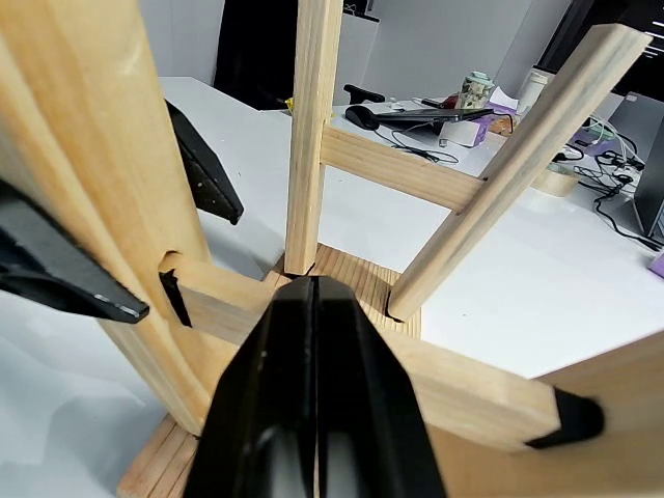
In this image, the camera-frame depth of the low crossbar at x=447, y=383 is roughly 9.1 cm.
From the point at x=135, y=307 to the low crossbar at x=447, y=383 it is 8.9 cm.
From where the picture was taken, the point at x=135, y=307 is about 8.3 cm away.
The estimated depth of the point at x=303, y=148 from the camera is 20.4 cm.
